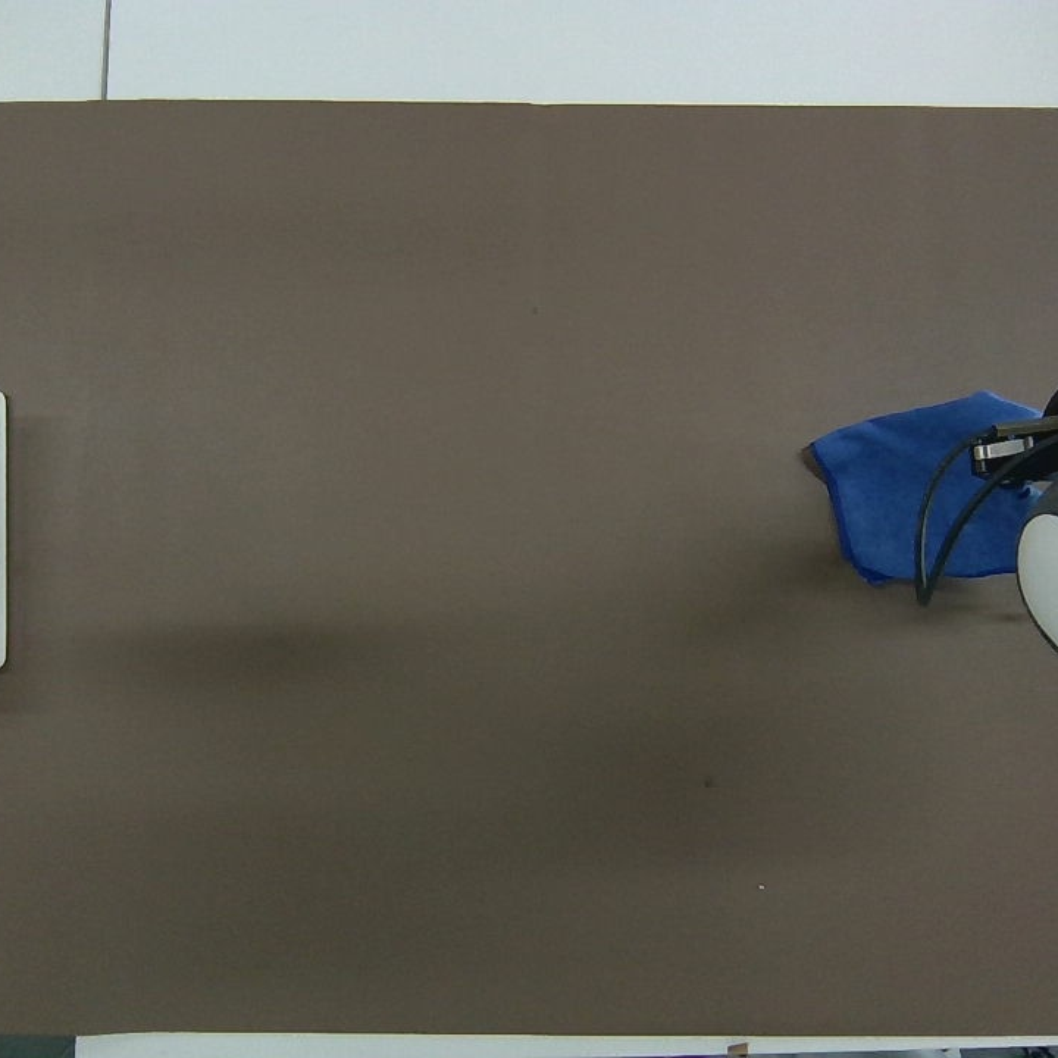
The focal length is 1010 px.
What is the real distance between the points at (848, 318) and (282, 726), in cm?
60.0
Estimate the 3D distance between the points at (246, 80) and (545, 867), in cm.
73.7
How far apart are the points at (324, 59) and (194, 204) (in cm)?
17.9
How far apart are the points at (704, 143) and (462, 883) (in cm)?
67.1
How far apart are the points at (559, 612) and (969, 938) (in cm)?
42.4
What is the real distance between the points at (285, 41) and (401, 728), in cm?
62.4
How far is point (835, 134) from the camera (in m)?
0.893
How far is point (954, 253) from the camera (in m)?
0.882
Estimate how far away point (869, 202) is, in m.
0.887
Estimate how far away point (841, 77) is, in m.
0.908
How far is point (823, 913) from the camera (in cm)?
81.8
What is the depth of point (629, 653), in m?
0.844
